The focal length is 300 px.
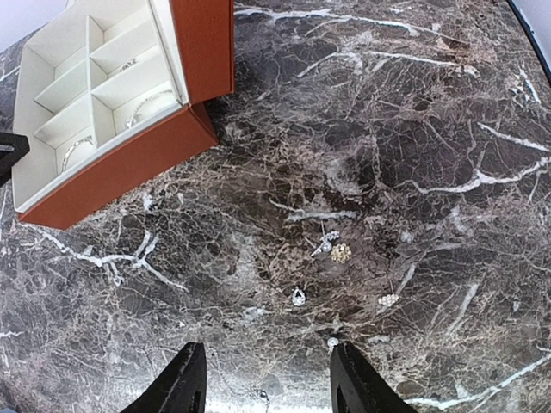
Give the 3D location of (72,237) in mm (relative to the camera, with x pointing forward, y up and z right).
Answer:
(232, -28, -180)

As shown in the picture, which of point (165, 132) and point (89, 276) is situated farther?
point (89, 276)

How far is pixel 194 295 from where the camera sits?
20.4 centimetres

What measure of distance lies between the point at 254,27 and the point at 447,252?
253mm

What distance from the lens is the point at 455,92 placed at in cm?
20.0

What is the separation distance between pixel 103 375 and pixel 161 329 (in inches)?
3.24

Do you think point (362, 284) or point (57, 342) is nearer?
point (362, 284)

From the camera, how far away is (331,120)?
213mm

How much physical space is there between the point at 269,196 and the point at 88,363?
0.221 m

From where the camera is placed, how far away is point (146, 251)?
0.217 metres

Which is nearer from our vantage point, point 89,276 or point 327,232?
point 327,232

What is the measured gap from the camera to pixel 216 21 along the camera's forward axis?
0.119 m

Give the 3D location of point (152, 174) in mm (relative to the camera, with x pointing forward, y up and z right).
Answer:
(221, 26, -91)

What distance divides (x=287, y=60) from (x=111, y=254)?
0.220 m

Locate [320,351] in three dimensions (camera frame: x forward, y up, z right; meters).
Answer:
(0.182, -0.098, 0.036)

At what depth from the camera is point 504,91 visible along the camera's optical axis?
0.192 meters

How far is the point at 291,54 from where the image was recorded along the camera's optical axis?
230 millimetres

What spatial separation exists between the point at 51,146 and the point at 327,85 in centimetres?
27.0

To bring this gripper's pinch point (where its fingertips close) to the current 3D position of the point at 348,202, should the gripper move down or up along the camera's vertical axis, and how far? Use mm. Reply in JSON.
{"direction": "up", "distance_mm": 55}

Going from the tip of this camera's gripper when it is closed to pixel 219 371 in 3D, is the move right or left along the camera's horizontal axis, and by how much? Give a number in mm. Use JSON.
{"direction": "left", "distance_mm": 35}

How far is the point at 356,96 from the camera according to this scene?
0.213 meters

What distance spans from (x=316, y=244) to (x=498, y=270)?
142 millimetres

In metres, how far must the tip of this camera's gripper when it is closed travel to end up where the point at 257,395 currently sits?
0.121

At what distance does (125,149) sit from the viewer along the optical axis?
17.6 cm

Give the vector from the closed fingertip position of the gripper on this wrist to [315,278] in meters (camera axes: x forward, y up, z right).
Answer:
(0.099, 0.004, 0.032)
